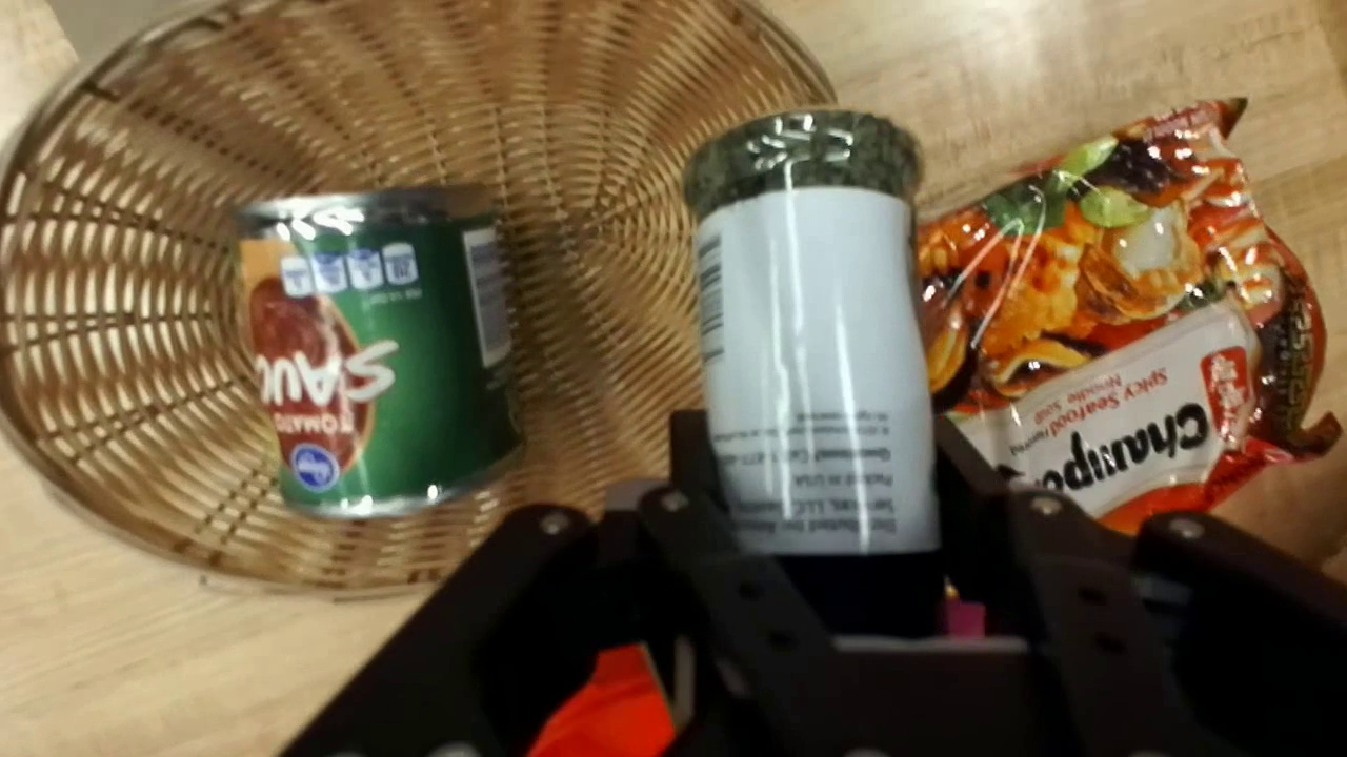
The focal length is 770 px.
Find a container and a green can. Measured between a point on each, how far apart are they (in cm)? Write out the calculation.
Container: at (816, 315), depth ≈ 13.3 cm
Green can: at (430, 400), depth ≈ 17.6 cm
Gap across the image ≈ 8.2 cm
Depth gap = 17.6 − 13.3 = 4.3 cm
Total distance = √(gap across the image² + depth gap²) = √(8.2² + 4.3²) = 9.3 cm
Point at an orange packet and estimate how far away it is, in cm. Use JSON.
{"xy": [1147, 285], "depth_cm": 22.7}
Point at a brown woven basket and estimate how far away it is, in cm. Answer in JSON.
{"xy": [600, 116], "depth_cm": 23.4}
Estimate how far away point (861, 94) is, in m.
0.25
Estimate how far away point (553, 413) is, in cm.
25.6
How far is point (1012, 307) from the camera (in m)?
0.22
